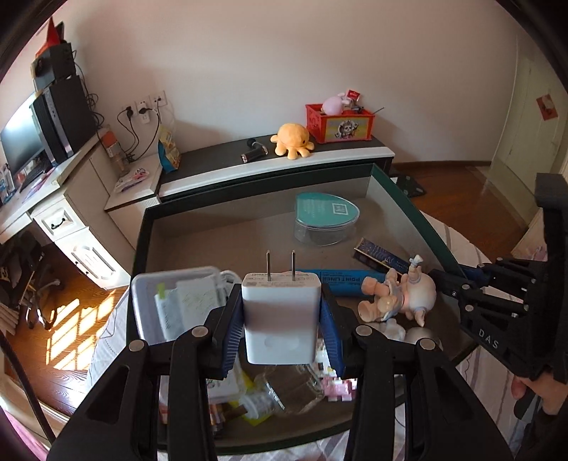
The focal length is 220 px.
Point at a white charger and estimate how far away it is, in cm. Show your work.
Pixel: (280, 304)
Endpoints: (244, 307), (319, 307)
Size in pixels = 319 − 244 = 75 px
Real size ≈ 3.6 cm
Depth = focal length × real size / size in pixels = 220 × 3.6 / 75 = 10.6 cm
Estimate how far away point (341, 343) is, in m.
0.069
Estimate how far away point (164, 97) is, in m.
0.823
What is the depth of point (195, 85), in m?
0.838
